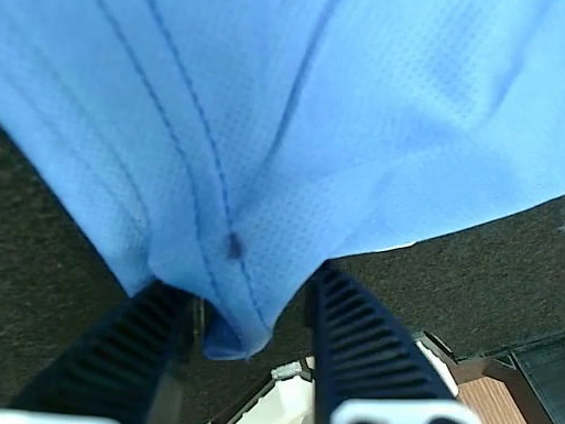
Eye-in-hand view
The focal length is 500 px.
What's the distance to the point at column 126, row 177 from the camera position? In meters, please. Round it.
0.10
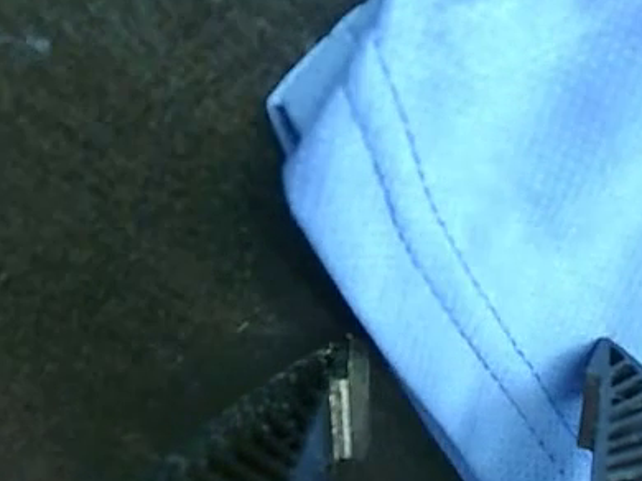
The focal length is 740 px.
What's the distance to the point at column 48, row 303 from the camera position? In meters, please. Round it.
0.14
